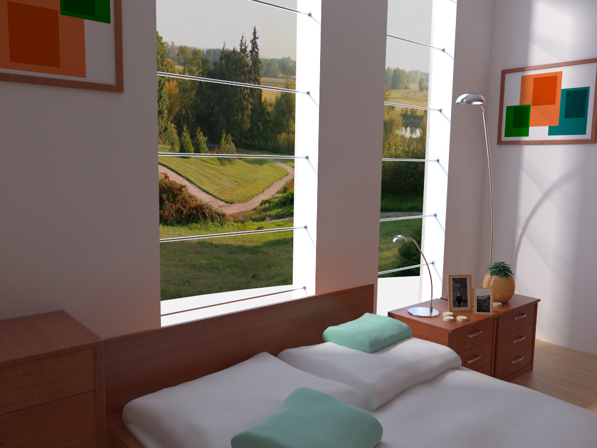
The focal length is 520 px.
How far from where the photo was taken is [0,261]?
5.86ft

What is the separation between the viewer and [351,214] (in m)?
2.91

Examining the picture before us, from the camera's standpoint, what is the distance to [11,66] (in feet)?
5.71

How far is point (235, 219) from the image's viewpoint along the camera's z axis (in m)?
4.80

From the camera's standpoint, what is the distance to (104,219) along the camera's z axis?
2.00m

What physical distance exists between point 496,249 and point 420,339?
169 cm

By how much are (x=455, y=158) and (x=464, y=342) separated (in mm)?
1462

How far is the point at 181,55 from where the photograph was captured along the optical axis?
4.36m

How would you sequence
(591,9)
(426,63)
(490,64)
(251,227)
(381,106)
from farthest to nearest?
(426,63), (251,227), (490,64), (591,9), (381,106)

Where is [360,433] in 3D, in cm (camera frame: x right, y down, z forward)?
(18, 63, 154)

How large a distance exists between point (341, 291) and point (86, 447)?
132cm

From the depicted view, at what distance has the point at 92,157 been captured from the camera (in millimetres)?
1951

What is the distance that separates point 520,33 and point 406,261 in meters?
2.71

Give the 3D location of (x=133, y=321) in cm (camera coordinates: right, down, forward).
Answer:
(-68, 40, 213)

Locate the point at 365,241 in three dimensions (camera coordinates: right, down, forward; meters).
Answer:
(0.39, 0.10, 3.01)

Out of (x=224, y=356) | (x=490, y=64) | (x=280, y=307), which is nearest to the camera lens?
(x=224, y=356)

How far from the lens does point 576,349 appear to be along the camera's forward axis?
337 centimetres

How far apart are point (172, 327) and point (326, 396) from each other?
656mm

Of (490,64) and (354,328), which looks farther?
(490,64)

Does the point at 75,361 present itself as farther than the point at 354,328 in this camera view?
No

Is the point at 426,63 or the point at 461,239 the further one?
the point at 426,63

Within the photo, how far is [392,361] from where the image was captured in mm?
2079

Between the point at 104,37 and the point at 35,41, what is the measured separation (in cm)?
24
